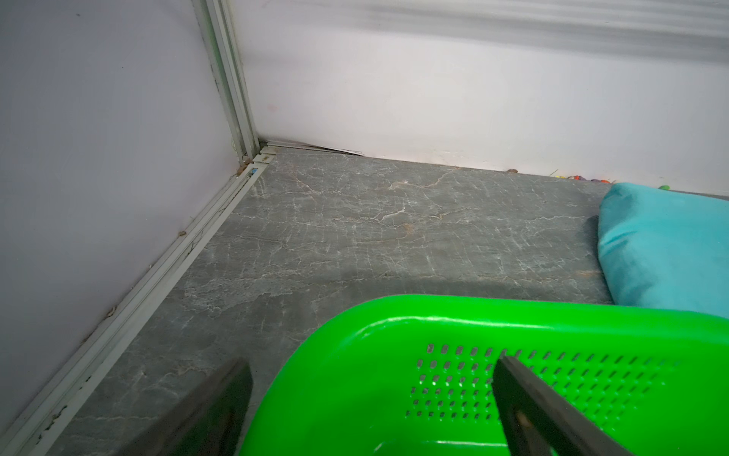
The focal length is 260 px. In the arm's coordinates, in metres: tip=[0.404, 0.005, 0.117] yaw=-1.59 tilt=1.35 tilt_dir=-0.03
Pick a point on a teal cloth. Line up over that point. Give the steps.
Teal cloth: at (661, 231)
Spot straight below the gripper: (359, 445)
Error right in the image ≈ 0.317 m
Error up in the image ≈ 0.162 m
Image right, in the arm's axes = (cos(yaw), sin(yaw)) = (cos(-1.59), sin(-1.59)) = (-0.019, -1.000)
Image up, in the arm's axes = (-sin(yaw), cos(yaw)) = (1.000, -0.019)
Move = error right × image right + error up × image up = 0.317 × (-0.019, -1.000) + 0.162 × (1.000, -0.019) = (0.156, -0.320) m
Target = tip + move = (0.404, 0.005) + (0.156, -0.320) = (0.560, -0.315) m
Distance to move = √(0.156² + (-0.320)²) = 0.356 m
Lined up to begin with (within 0.02 m)? 0.356 ≥ 0.02, so no
